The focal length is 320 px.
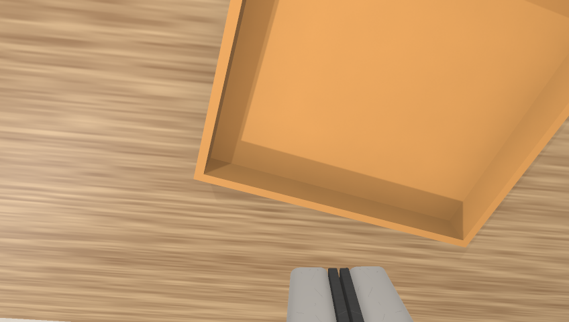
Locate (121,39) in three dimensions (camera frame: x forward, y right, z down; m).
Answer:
(0.175, -0.089, -0.067)

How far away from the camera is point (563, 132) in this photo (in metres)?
0.203

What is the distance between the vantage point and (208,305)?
28.2 centimetres

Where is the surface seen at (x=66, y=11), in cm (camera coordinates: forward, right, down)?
(16.8, -11.5, -7.9)

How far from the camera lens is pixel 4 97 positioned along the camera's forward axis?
0.624 feet

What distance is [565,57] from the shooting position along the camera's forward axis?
0.178 m

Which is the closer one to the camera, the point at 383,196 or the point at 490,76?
the point at 490,76

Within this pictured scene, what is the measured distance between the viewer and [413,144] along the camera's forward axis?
0.667 feet

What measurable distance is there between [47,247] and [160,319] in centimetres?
11.3

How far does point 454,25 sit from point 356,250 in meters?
0.167

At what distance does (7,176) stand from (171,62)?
0.145 meters

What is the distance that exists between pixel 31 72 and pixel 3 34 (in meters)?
0.022

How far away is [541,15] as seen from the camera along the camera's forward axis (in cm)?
16.7

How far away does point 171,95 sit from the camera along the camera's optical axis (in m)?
0.190

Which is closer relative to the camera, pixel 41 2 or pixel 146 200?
pixel 41 2

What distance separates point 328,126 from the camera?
19.7cm

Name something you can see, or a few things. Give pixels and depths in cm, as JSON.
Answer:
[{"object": "tray", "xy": [387, 106], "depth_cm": 19.1}]

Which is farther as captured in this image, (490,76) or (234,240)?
(234,240)
